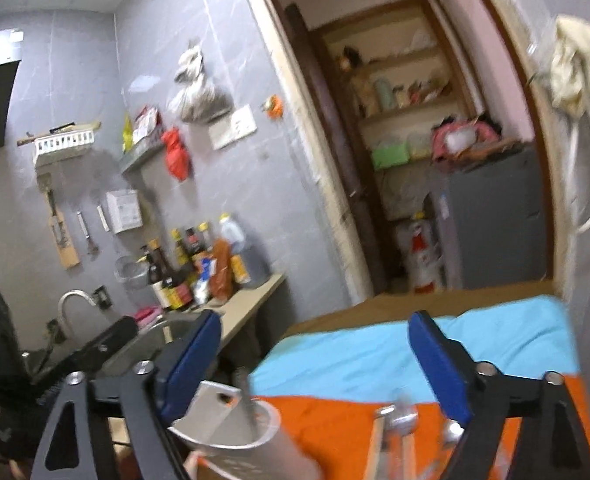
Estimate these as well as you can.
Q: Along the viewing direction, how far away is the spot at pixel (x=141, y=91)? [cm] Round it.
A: Roughly 88cm.
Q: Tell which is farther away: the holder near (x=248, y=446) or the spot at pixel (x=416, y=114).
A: The spot at pixel (x=416, y=114), by depth.
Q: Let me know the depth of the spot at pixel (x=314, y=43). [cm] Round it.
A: Its depth is about 159cm.
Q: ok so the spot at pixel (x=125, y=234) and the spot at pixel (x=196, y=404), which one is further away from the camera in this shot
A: the spot at pixel (x=125, y=234)
